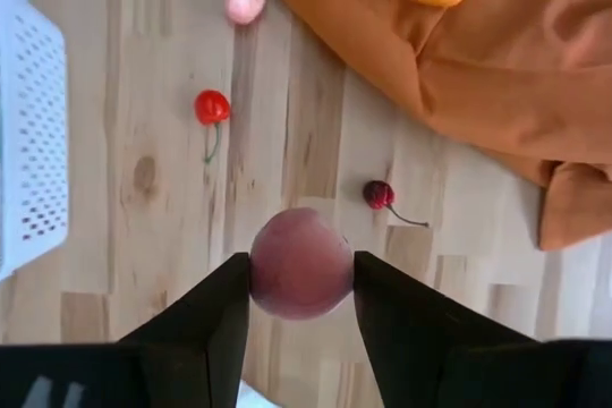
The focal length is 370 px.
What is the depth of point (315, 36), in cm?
28.6
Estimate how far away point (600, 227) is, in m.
0.282
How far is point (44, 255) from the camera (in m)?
0.305
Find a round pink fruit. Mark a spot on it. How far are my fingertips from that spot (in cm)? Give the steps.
Where the fingertips would meet: pixel (302, 267), depth ≈ 10.9 cm
Round pink fruit: pixel (300, 263), depth ≈ 10.0 cm
Forward = object depth - fingertip depth = 10.0 - 10.9 = -0.9 cm
Right of the fingertips ≈ -0.1 cm
Down from the fingertips ≈ -0.3 cm
Total distance = √(forward² + right² + down²) = √((-0.9)² + (-0.1)² + (-0.3)²) = 1.0 cm
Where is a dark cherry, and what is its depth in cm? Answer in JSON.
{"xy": [379, 194], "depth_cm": 28.2}
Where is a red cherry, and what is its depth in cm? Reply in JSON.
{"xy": [211, 108], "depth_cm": 27.3}
